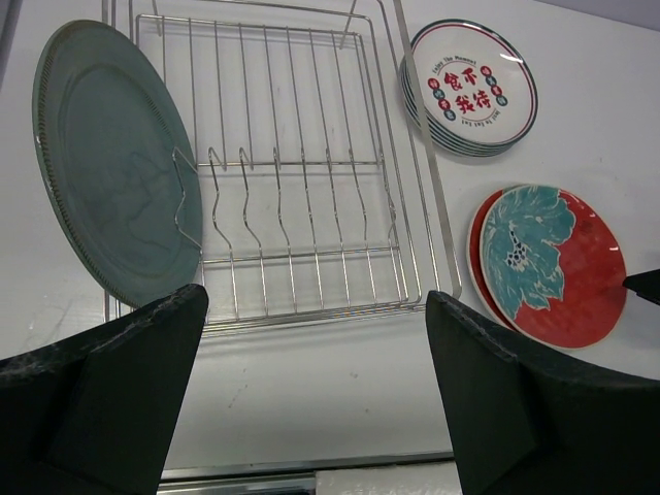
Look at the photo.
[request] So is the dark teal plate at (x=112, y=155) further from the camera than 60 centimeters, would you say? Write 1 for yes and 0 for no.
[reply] 0
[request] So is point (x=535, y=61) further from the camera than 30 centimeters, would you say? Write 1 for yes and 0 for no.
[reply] 1
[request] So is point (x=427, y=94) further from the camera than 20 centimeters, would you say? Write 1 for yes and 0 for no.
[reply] 1
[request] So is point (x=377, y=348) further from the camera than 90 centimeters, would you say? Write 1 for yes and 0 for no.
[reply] 0
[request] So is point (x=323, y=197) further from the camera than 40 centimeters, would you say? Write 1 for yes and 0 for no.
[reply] 1
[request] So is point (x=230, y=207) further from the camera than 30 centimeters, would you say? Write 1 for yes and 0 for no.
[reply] 1
